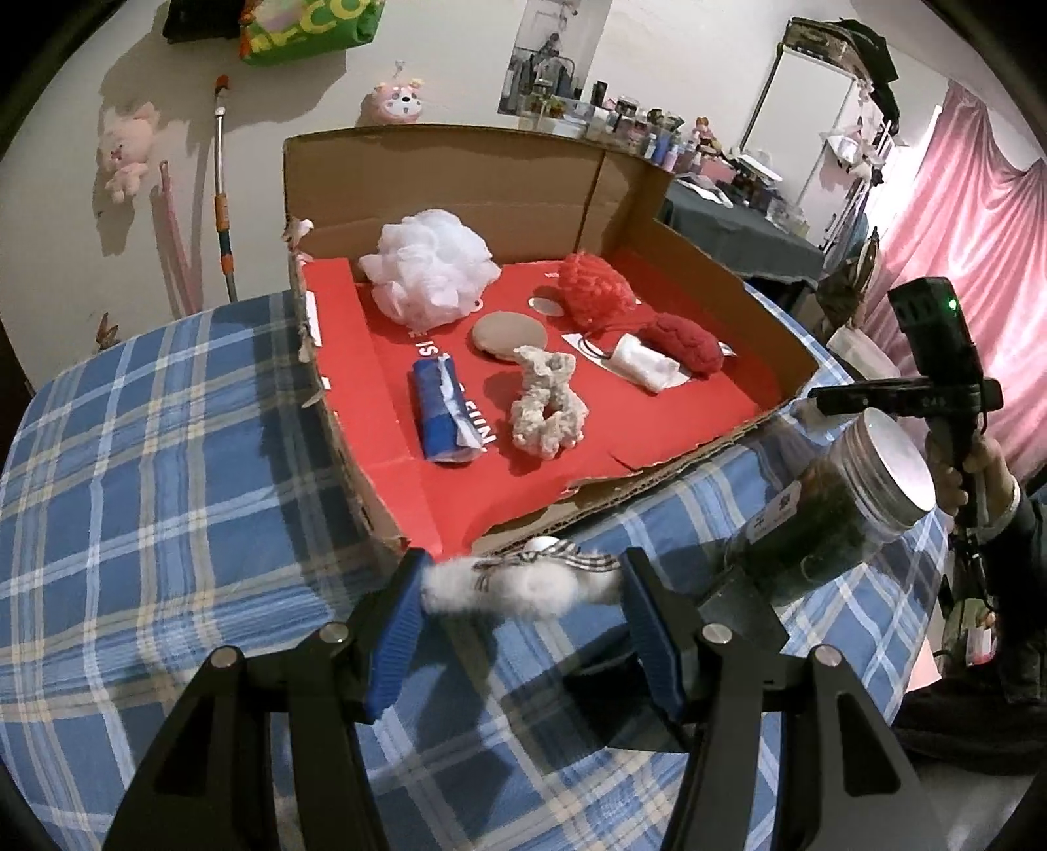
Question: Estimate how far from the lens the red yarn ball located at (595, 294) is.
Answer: 28.7 cm.

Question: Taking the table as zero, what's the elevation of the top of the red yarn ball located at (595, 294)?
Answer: 5.2 cm.

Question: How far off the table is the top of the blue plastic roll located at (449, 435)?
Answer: 2.0 cm.

